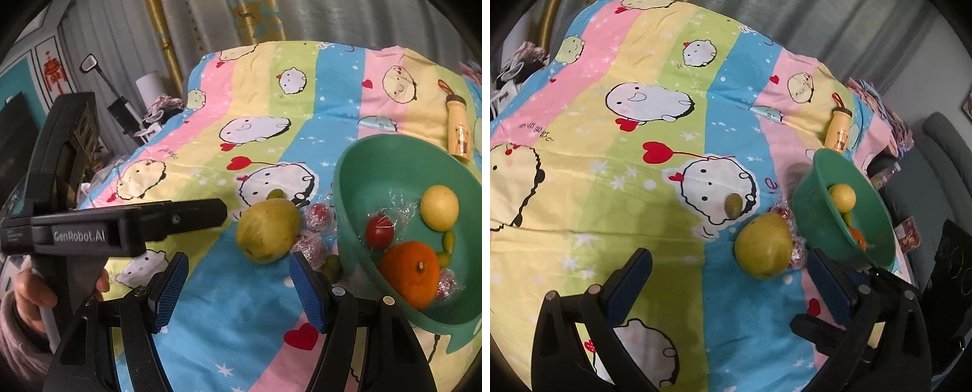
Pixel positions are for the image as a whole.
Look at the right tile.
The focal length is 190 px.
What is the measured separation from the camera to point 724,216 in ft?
0.661

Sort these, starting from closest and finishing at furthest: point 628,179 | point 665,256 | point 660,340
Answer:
1. point 660,340
2. point 665,256
3. point 628,179

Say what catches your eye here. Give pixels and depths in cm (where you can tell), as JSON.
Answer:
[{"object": "small green fruit", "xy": [733, 205], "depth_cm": 20.3}, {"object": "green bowl", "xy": [818, 211], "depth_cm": 18.9}, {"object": "large yellow-green pear", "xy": [764, 246], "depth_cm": 14.6}, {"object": "yellow bottle", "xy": [840, 129], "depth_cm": 44.1}, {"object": "grey sofa", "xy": [942, 169]}]

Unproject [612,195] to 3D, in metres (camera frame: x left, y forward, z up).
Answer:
(0.119, 0.157, 0.002)

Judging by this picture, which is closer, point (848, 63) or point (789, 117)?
point (789, 117)

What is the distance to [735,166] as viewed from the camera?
0.846 ft

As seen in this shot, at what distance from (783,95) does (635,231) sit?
1.463 feet

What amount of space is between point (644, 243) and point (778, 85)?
0.448m

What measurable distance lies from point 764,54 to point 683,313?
526 millimetres

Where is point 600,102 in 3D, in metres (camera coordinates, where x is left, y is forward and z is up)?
(0.217, 0.218, 0.158)

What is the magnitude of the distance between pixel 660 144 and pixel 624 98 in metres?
0.140

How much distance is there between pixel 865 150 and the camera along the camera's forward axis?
1.945 ft

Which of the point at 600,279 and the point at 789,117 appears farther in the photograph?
the point at 789,117

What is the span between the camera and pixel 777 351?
5.05 inches

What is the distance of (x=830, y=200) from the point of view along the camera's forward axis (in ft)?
0.557

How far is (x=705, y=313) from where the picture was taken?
13.4 cm

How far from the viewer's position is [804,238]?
0.212 metres

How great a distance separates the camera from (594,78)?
0.241m
